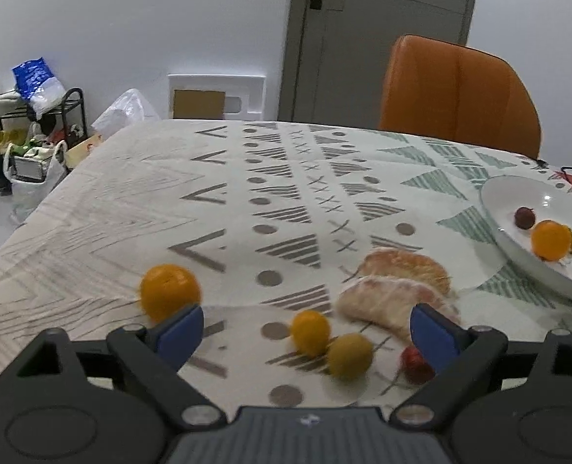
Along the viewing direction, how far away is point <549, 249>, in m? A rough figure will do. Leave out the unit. 0.28
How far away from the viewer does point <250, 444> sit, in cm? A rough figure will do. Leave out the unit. 5
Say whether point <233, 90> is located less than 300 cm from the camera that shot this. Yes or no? Yes.
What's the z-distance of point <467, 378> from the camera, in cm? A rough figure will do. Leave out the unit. 7
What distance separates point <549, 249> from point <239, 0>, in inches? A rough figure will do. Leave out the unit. 63
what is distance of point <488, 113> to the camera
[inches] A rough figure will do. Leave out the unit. 31
